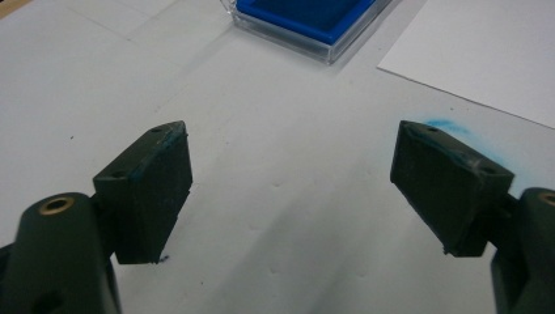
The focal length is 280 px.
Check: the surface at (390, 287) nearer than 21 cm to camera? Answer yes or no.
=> Yes
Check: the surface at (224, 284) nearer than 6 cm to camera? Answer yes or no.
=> No
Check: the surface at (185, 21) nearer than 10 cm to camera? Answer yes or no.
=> No
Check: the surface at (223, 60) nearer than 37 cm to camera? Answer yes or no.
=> Yes
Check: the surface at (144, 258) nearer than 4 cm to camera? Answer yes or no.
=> No
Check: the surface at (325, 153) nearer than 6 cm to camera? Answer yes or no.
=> No
